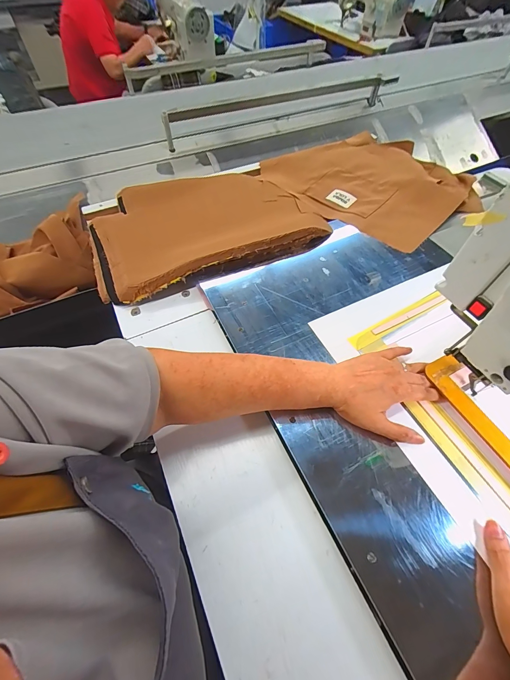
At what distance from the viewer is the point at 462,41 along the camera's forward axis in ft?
4.991

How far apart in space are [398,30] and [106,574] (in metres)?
2.634

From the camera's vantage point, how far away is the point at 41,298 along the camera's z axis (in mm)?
640

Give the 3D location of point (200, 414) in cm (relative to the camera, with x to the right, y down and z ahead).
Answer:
(-6.1, 8.4, 33.6)

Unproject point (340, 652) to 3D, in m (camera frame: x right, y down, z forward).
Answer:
(0.081, 0.296, 0.281)

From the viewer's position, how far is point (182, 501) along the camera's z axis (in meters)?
0.351

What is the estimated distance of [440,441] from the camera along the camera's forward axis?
375 millimetres

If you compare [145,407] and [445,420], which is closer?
[145,407]

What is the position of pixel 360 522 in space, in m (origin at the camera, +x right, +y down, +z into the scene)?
(0.117, 0.201, 0.328)

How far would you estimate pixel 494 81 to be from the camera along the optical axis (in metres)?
1.205

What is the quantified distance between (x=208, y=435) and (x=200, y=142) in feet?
2.914

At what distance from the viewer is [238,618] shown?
293mm

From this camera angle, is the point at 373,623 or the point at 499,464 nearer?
the point at 373,623

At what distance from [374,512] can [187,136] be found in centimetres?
102.2

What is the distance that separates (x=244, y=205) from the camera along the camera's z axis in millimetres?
630

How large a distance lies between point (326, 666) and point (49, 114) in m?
1.367

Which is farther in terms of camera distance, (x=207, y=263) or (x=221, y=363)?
(x=207, y=263)

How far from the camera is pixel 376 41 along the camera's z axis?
1.740 metres

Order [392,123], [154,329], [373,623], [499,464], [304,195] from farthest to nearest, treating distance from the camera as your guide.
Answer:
[392,123]
[304,195]
[154,329]
[499,464]
[373,623]

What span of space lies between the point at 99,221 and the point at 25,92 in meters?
0.824

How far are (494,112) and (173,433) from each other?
1.788 metres

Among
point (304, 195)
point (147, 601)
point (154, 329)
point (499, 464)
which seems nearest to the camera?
point (147, 601)

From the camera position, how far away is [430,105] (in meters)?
1.115
